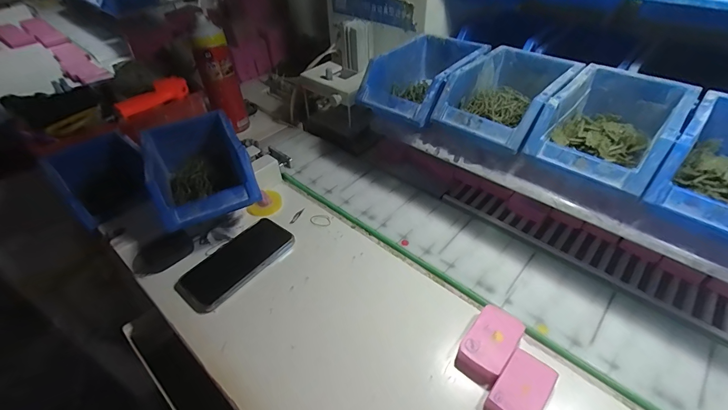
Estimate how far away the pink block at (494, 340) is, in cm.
38.2
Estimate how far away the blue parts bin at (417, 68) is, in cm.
54.0
